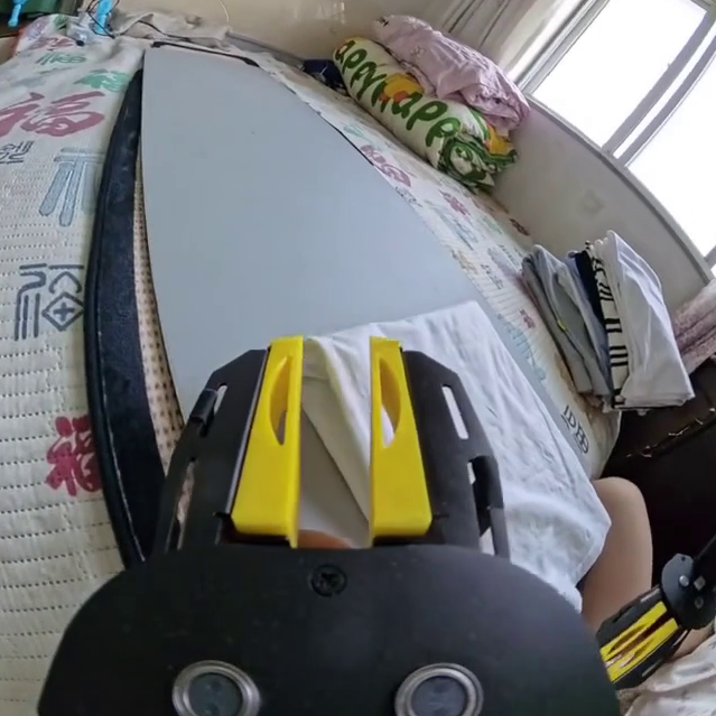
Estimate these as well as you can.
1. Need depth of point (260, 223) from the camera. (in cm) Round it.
45 cm
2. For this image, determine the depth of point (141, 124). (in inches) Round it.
17 in
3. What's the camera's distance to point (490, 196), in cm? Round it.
213 cm
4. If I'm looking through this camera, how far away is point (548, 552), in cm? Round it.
39 cm
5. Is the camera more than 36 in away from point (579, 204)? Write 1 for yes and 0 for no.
1
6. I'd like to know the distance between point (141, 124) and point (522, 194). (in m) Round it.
2.42 m
